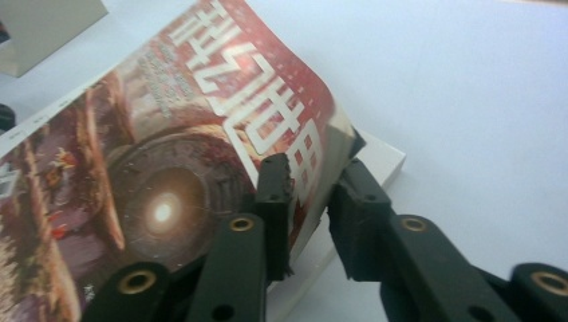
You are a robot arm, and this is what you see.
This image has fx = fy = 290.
| the point at 307,286 farther than the point at 244,227 by | 8 centimeters |
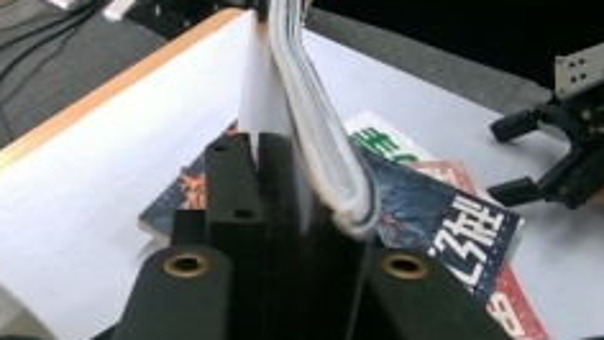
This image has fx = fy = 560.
| the point at 134,44 farther than the point at 454,16 by | 32 centimeters |
